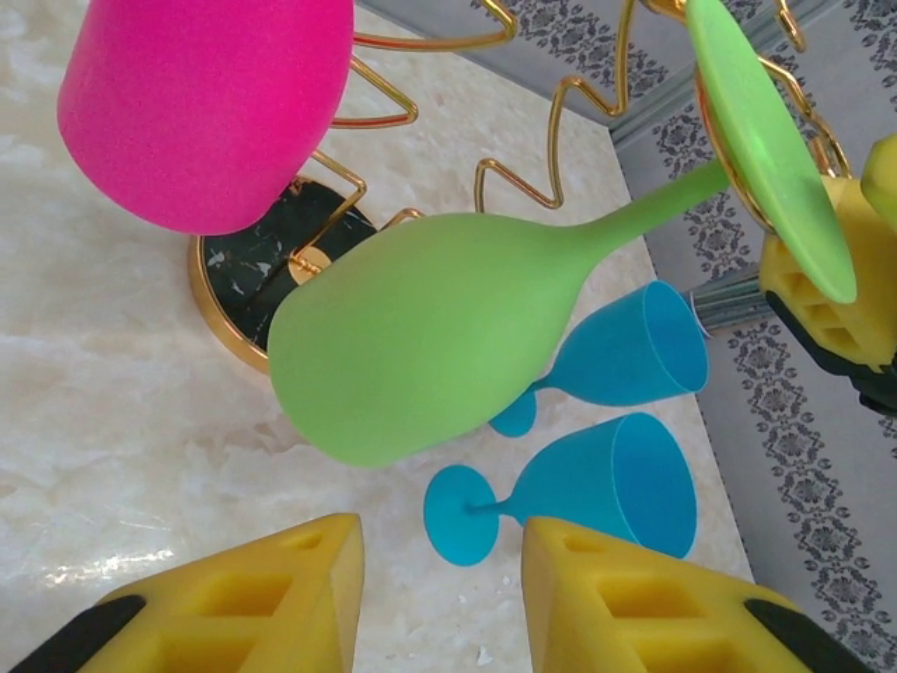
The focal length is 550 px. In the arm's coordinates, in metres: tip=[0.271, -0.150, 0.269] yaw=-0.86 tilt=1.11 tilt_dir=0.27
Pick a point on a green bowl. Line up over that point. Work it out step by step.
Green bowl: at (421, 337)
Going straight down, the gripper lands at: (105, 596)
Error right in the image ≈ 0.024 m
Error up in the image ≈ 0.064 m
Image right, in the arm's axes = (cos(yaw), sin(yaw)) = (cos(-0.86), sin(-0.86)) = (0.652, -0.758)
Image up, in the arm's axes = (-sin(yaw), cos(yaw)) = (0.758, 0.652)
Move = error right × image right + error up × image up = 0.024 × (0.652, -0.758) + 0.064 × (0.758, 0.652) = (0.064, 0.024) m
New position = tip + move = (0.271, -0.150) + (0.064, 0.024) = (0.335, -0.126) m
Distance to move = √(0.064² + 0.024²) = 0.068 m
Lined up already (within 0.02 m)? 0.068 ≥ 0.02, so no
